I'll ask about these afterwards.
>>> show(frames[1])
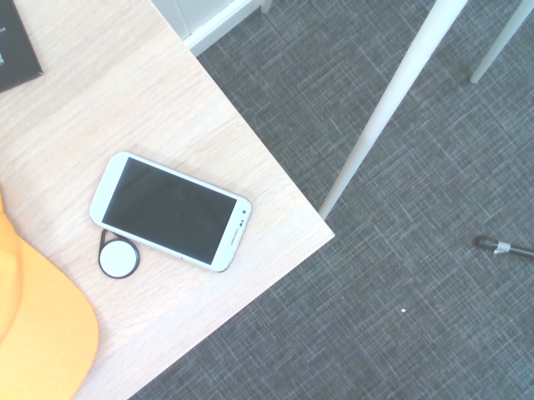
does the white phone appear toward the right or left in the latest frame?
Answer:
left
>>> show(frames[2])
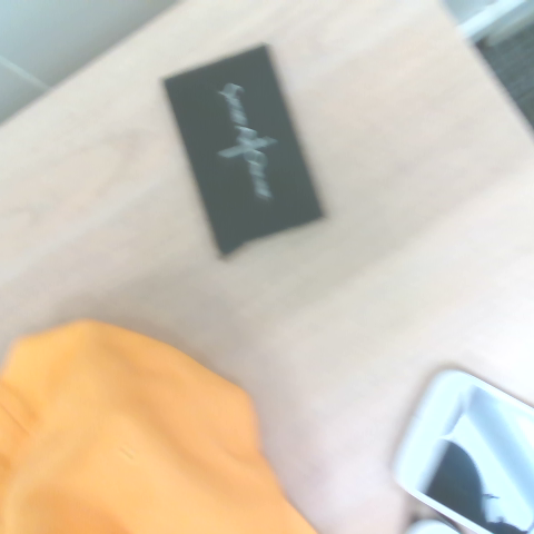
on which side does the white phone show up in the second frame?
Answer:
right
